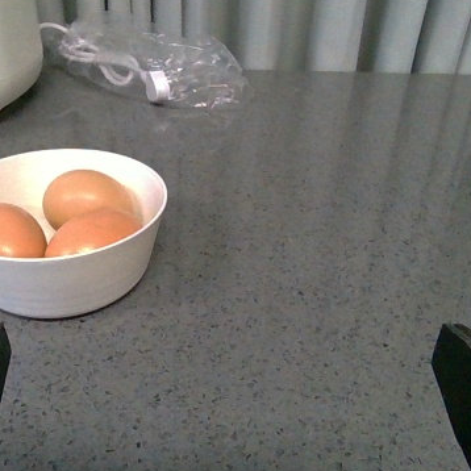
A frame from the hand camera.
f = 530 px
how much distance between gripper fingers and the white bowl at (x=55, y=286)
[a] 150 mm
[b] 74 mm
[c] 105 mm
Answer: [a]
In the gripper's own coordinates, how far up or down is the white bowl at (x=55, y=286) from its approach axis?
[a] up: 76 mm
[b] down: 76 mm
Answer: [b]
